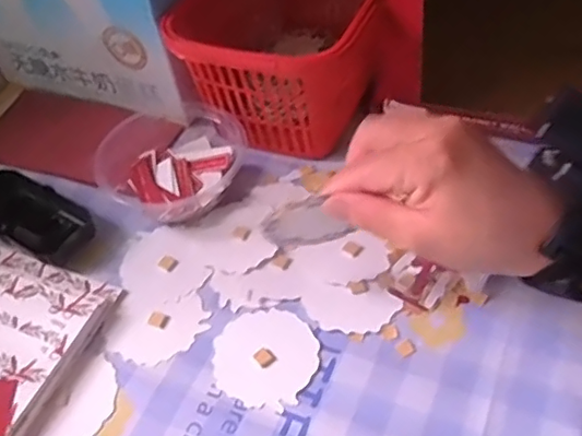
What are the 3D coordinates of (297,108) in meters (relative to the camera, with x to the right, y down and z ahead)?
(0.005, -0.082, 0.464)

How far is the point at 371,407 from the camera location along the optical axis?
36.6 cm

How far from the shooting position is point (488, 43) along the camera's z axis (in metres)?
0.60

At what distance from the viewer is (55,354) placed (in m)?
0.39

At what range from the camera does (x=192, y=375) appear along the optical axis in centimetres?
39.1

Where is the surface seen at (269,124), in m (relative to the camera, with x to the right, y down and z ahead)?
(-0.017, -0.074, 0.486)

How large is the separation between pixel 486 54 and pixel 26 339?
1.603ft

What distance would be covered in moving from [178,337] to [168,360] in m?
0.02

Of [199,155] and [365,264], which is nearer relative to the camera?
[365,264]

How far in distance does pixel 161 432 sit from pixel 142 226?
6.68 inches

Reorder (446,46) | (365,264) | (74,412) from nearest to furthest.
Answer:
(74,412), (365,264), (446,46)

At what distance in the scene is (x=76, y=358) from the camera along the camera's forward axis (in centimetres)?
39.8

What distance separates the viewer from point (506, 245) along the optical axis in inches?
11.98

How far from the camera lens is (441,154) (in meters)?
0.29

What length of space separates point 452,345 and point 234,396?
14.3 centimetres

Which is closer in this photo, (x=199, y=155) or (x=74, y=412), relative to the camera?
(x=74, y=412)

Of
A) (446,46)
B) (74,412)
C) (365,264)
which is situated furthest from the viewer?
(446,46)

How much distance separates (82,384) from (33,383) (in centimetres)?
3.0

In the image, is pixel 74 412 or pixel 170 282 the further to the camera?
pixel 170 282

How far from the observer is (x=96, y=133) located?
553 mm

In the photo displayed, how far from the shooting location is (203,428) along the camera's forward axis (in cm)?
36.6

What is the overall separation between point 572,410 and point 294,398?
16.3 centimetres

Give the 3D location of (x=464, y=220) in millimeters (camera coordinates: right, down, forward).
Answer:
(85, 1, 301)
